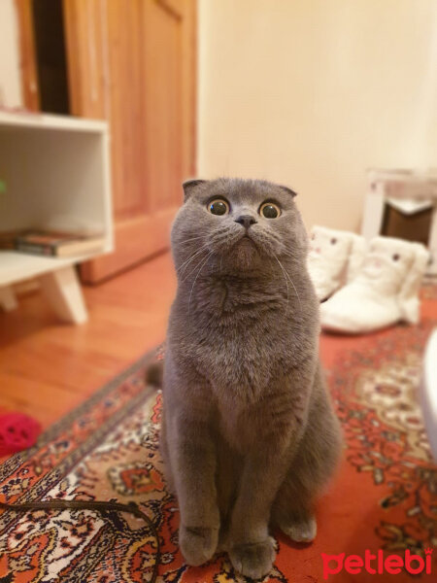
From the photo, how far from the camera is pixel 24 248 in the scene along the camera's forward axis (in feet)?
4.46

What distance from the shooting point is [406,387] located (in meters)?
1.02

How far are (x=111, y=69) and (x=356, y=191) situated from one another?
5.16 ft

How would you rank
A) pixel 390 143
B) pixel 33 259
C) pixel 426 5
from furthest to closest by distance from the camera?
pixel 33 259 > pixel 390 143 > pixel 426 5

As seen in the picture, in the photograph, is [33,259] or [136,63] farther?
[136,63]

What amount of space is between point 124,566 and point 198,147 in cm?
57

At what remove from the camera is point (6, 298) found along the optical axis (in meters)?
1.58

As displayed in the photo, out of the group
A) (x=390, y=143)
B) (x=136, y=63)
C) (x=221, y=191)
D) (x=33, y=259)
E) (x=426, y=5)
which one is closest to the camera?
(x=221, y=191)

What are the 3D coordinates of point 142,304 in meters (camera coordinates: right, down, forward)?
(-0.29, 0.05, 1.62)

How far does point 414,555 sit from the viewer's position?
55 centimetres

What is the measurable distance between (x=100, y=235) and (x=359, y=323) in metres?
0.89

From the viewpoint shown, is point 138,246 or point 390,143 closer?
point 390,143

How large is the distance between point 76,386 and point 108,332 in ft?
1.11

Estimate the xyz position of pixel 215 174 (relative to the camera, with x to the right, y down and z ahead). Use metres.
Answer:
(0.00, -0.14, 0.49)

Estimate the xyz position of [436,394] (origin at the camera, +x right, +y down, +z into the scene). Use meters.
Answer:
(0.26, 0.12, 0.52)

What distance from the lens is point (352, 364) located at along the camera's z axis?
3.51 ft

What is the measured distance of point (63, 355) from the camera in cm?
130

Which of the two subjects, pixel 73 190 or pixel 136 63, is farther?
pixel 136 63

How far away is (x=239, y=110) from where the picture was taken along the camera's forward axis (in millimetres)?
566

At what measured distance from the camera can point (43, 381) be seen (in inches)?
45.2

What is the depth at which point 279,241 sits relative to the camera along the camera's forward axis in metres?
0.38

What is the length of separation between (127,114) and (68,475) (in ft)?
5.67

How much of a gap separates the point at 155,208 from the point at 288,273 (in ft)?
5.95
